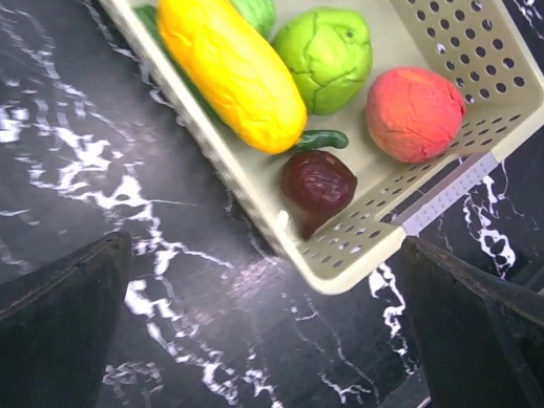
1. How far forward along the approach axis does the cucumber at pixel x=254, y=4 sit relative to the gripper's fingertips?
roughly 189 millimetres
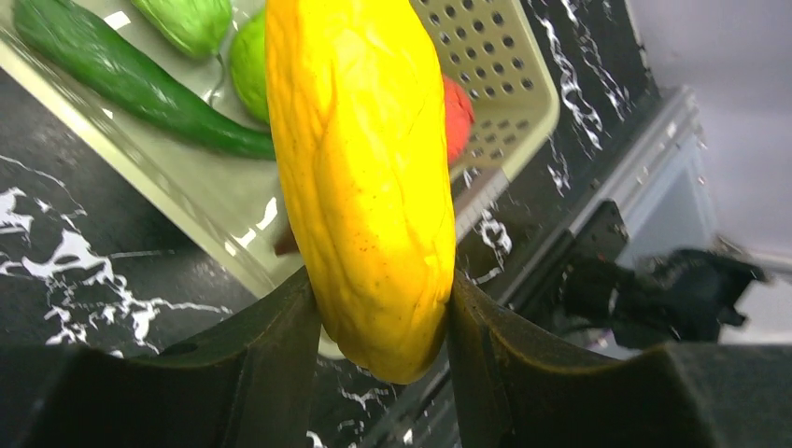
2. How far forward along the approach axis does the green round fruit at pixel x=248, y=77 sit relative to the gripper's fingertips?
roughly 98 millimetres
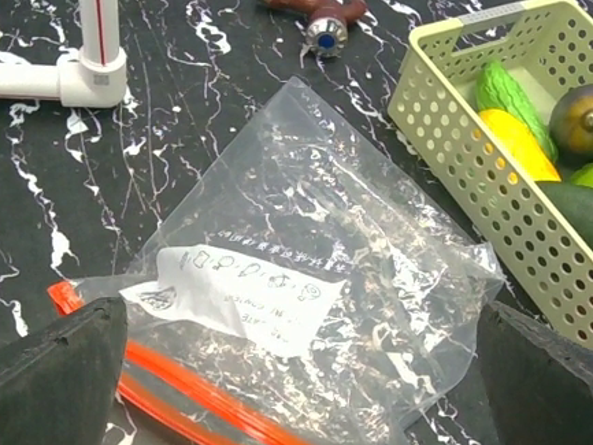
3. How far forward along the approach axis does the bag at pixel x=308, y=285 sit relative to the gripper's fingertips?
roughly 107 millimetres
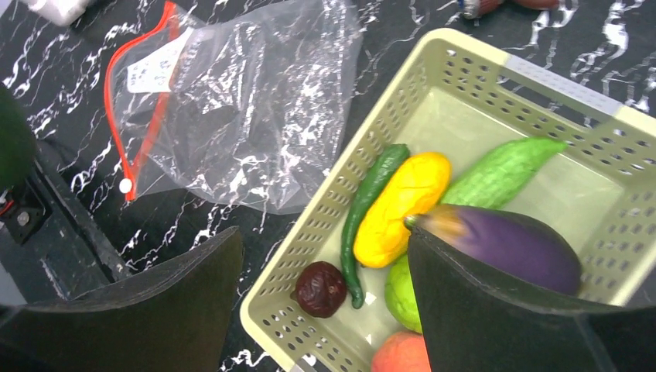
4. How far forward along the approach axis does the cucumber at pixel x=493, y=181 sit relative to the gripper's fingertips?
roughly 97 millimetres
